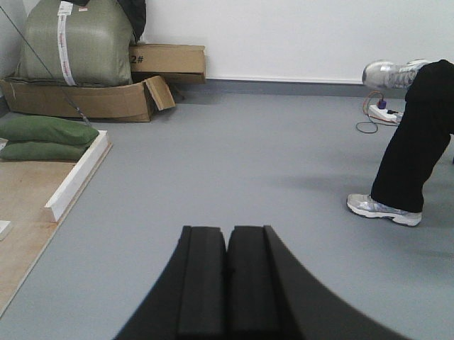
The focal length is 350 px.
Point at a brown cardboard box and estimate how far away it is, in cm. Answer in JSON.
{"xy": [179, 63], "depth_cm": 231.5}
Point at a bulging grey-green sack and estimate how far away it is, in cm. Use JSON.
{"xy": [98, 28], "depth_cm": 203.1}
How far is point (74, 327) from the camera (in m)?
1.06
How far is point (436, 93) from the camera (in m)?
1.18
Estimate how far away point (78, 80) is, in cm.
206.1
